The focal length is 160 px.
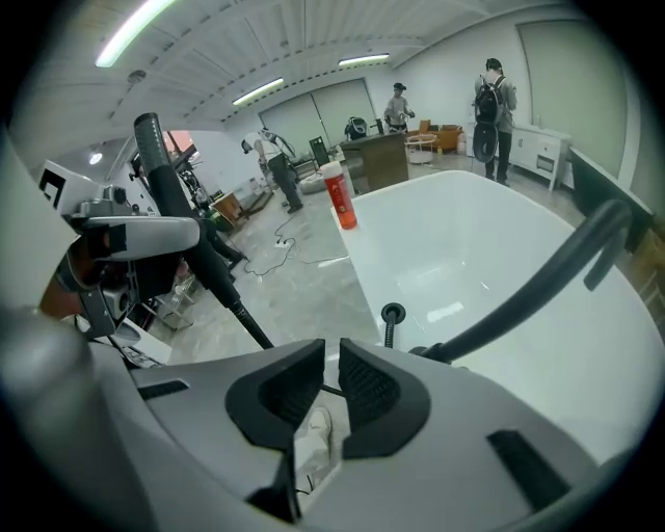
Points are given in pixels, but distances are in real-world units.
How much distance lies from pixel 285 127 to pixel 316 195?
3.047 metres

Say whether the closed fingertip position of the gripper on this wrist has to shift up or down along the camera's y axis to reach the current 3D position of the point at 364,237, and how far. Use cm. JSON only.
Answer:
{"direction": "up", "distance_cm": 13.7}

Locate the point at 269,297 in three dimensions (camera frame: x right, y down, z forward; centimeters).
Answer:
(-53.3, 27.8, 128.1)

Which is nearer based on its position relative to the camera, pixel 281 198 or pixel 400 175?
pixel 400 175

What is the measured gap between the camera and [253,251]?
6.777ft

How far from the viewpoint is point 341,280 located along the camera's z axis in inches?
45.49

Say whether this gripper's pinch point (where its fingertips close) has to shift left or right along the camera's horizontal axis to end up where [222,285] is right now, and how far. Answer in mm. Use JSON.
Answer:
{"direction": "left", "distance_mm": 97}

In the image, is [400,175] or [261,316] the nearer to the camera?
[261,316]

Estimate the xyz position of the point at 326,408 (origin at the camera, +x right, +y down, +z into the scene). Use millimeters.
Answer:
(-25, 692, 602)

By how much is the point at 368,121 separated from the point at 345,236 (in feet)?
18.147

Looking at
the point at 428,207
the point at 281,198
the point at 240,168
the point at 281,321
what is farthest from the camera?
the point at 240,168

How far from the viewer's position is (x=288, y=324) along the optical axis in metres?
1.027

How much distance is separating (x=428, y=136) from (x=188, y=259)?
368.9cm

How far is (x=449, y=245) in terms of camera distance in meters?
0.754

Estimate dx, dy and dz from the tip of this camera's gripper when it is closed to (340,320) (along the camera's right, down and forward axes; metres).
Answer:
(0.057, 0.283, 0.818)

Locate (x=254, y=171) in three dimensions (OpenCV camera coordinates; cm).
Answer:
(-249.5, -298.7, 431.4)

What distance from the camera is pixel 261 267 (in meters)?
1.683

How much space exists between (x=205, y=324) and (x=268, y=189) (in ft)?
15.067

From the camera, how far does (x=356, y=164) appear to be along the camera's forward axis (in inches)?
62.20

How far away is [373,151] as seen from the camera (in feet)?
4.212

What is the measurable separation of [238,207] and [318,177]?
1.976 metres

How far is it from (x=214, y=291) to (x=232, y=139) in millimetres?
5863

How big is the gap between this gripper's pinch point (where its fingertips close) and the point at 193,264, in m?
0.126

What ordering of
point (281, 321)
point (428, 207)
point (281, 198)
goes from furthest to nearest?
point (281, 198) → point (281, 321) → point (428, 207)

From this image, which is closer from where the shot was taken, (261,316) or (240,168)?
(261,316)

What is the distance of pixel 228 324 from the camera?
4.006 ft

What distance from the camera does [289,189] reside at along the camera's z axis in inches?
98.23
